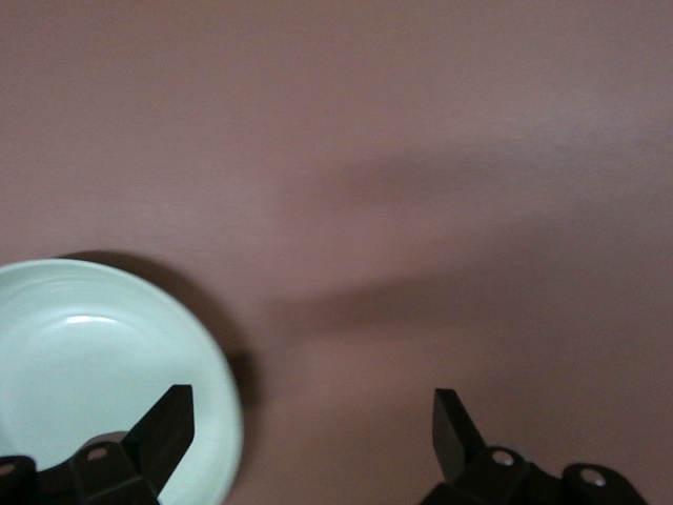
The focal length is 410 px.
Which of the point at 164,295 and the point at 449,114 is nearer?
the point at 164,295

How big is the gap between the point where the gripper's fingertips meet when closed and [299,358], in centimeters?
10.1

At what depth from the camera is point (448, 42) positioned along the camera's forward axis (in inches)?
9.59

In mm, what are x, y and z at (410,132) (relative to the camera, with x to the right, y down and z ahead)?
(43, -77, 249)

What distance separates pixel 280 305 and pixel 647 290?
241 mm

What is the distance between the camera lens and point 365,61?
0.799 ft

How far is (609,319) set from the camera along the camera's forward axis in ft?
0.879

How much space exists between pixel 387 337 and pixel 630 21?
0.799 feet

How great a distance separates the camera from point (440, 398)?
141mm

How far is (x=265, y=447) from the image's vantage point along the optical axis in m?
0.270

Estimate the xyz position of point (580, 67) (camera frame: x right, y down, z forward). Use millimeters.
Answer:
(148, -116, 248)

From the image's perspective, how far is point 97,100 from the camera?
0.241 meters

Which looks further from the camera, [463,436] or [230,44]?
[230,44]

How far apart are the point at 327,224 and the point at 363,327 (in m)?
0.070

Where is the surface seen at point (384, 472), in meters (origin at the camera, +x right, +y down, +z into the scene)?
(0.030, 0.147, 0.276)

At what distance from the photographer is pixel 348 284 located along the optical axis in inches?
10.21

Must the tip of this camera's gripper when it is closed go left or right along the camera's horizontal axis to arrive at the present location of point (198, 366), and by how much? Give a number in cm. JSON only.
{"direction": "left", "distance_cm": 7.7}

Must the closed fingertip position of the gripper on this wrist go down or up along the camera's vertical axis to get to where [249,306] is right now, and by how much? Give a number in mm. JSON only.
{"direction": "up", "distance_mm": 31}

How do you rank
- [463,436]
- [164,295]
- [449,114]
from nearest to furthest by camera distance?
[463,436] < [164,295] < [449,114]

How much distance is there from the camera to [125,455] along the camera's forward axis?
104mm

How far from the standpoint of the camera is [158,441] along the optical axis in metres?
0.122

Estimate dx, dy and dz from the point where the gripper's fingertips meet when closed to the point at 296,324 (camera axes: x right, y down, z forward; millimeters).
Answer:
(-18, -19, 97)

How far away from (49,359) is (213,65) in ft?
0.681

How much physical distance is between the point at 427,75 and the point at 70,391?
0.297 m

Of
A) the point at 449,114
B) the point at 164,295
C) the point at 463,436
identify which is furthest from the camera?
the point at 449,114

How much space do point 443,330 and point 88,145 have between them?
9.77 inches
